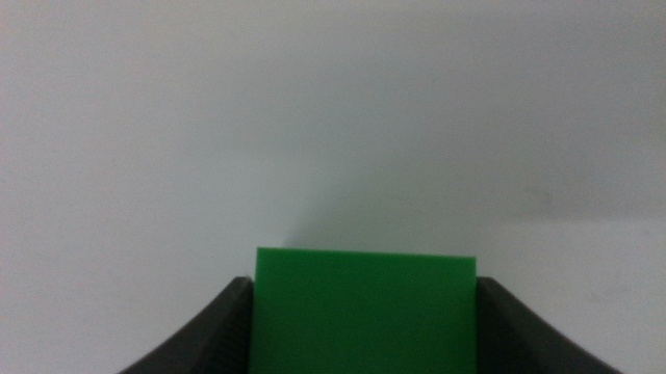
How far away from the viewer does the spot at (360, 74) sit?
0.173 metres
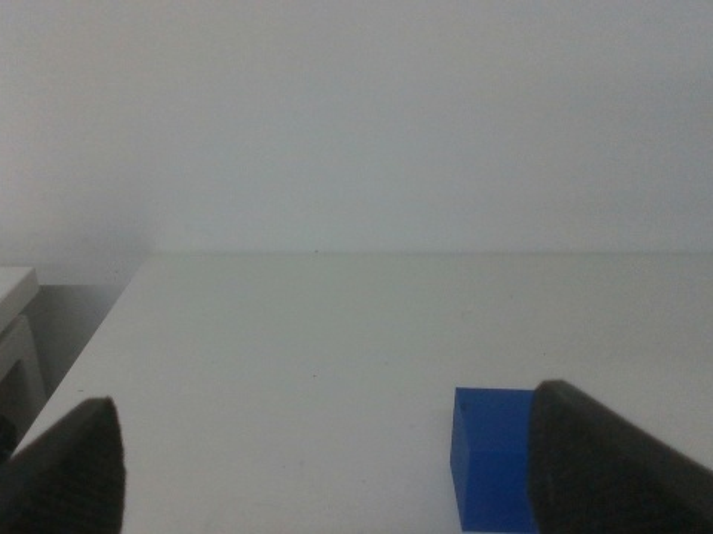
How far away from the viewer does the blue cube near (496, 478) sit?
0.316 metres
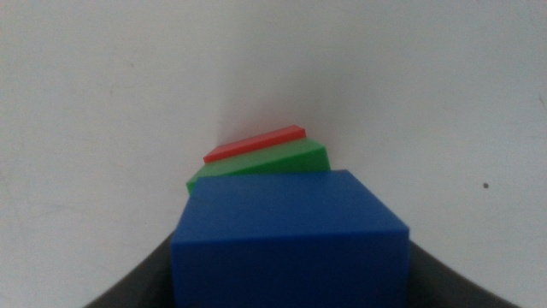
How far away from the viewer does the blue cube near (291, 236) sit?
0.097 metres
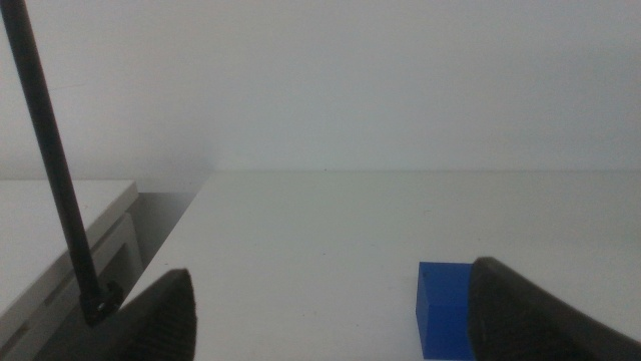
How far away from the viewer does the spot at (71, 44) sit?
0.609 metres
